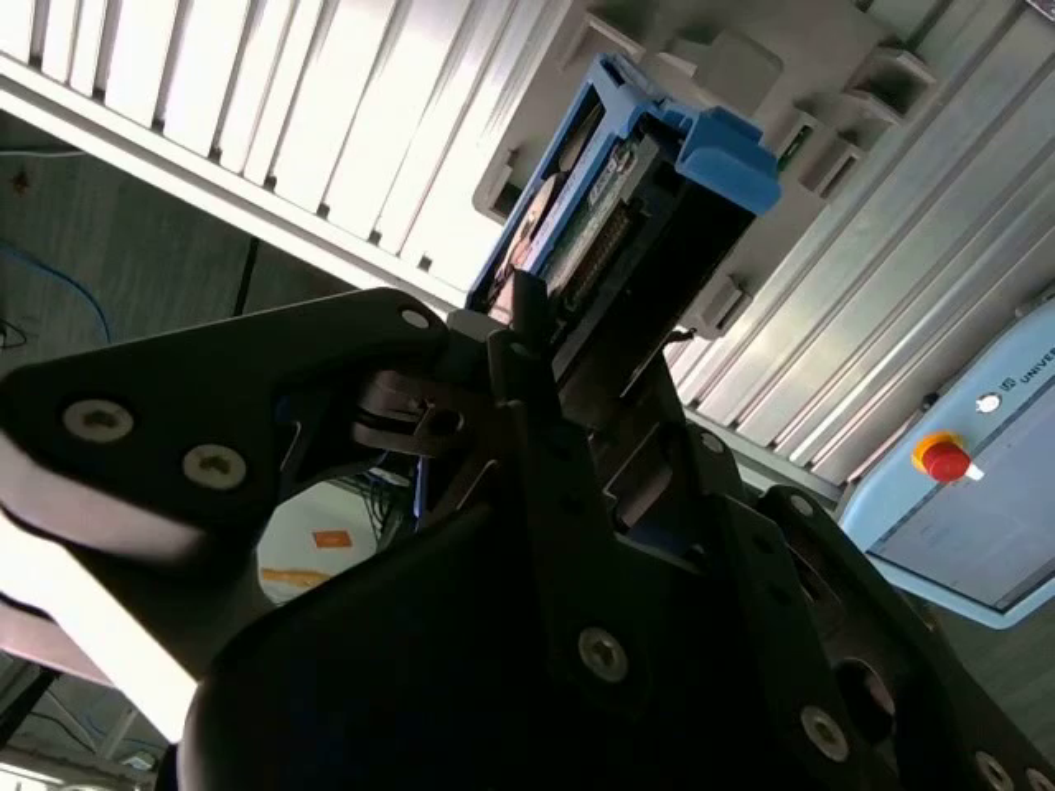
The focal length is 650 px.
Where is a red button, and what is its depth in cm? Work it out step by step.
Pixel: (947, 462)
Endpoints: (930, 446), (961, 477)
Span in the image = √((961 − 930)² + (477 − 446)²) = 44 px
True span ≈ 3.0 cm
Distance from the camera = focal length × true span ÷ span in the image = 650 × 3.0 ÷ 44 = 44.3 cm
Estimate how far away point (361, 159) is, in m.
0.437
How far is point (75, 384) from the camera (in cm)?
7.1
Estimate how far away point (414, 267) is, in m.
0.476
